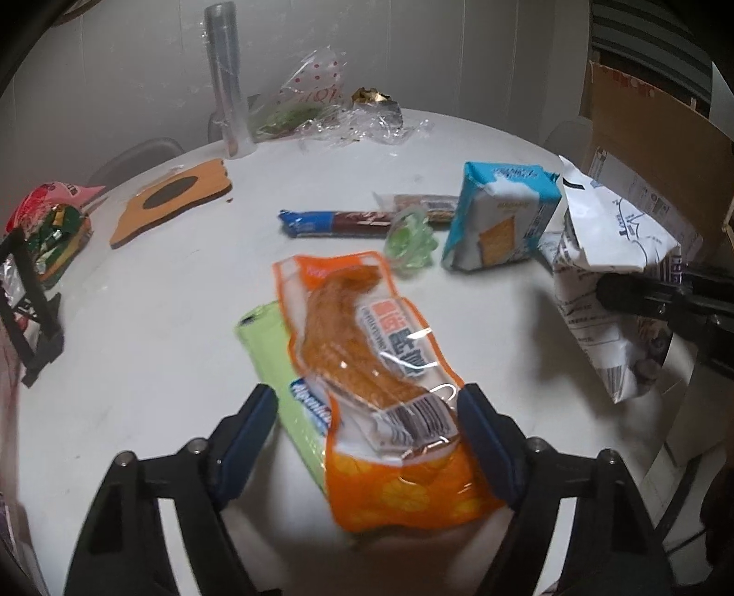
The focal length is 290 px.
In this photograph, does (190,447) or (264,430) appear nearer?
(190,447)

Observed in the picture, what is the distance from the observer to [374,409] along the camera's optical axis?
113mm

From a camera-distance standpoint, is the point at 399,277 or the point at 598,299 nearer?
the point at 598,299

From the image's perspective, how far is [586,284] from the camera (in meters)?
0.11

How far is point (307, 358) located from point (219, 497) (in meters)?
0.08

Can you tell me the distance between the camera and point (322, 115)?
0.42 meters

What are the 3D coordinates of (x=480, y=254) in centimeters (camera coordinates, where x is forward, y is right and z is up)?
(17.8, 7.5, 2.9)

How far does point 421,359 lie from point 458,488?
0.07 metres

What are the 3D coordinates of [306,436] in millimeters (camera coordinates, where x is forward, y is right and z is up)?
(113, -27, -61)

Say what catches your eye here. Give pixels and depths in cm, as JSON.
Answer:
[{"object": "dark wrapped biscuit roll", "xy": [340, 222], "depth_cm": 21.8}, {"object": "orange snack packet", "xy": [368, 368], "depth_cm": 12.7}, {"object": "green packet", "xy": [274, 359], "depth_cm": 13.9}, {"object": "white table", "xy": [159, 322], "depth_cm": 16.9}]

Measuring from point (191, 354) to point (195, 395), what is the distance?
0.101ft

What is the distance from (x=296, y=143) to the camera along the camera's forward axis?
1.423 ft

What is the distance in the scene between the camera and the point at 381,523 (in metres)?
0.09

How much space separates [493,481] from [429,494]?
0.103 ft

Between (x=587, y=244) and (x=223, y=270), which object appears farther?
(x=223, y=270)

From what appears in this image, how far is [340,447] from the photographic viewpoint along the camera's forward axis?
10.3 centimetres

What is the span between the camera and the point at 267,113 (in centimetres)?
41.8

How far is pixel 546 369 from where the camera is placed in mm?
139
